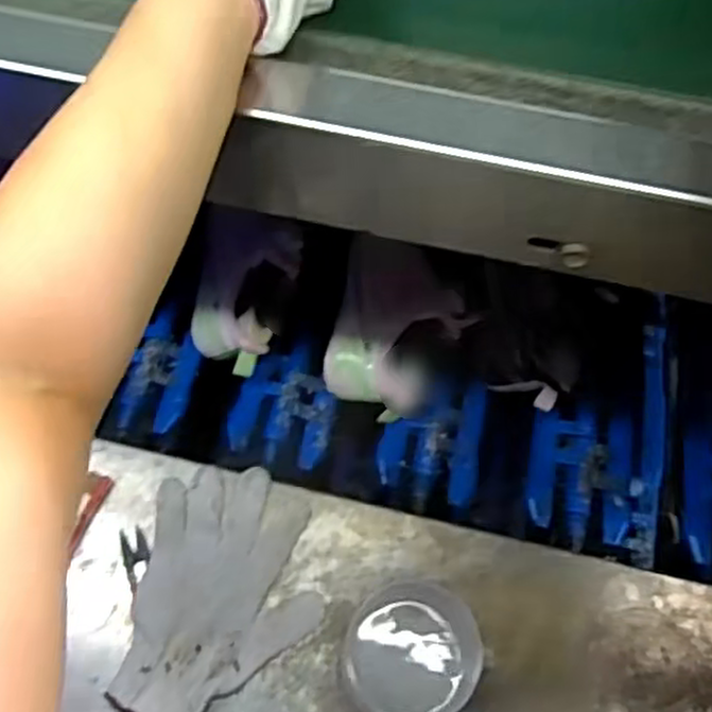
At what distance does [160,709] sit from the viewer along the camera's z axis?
579 millimetres

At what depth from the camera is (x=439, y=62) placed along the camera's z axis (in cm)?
39.7

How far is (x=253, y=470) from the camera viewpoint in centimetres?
67.4

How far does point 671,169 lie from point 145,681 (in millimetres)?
500

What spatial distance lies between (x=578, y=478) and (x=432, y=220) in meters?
0.408

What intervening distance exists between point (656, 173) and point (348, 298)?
0.422 m

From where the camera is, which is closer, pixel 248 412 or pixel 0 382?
pixel 0 382

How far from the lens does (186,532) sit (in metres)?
0.646

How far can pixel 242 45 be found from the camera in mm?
342

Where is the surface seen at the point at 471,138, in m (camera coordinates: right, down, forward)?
(0.054, -0.102, 0.367)

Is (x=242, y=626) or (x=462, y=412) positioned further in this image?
(x=462, y=412)

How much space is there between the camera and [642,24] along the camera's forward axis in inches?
17.68

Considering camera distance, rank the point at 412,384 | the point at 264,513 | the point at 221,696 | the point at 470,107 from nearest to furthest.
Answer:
the point at 470,107 → the point at 221,696 → the point at 264,513 → the point at 412,384

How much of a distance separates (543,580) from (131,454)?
0.372 m

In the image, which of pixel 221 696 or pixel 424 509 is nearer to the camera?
pixel 221 696

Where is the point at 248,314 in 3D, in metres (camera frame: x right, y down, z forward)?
(-0.101, -0.039, 0.730)

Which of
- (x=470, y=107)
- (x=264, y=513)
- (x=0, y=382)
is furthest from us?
(x=264, y=513)

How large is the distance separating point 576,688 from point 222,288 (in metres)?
0.456

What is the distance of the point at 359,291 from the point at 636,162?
0.406m

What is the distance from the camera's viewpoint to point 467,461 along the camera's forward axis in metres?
0.748

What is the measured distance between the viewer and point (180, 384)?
2.465ft

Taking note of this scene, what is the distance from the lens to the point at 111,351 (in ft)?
0.951

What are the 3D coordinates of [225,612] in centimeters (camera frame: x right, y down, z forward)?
(-10.4, 20.4, 62.4)
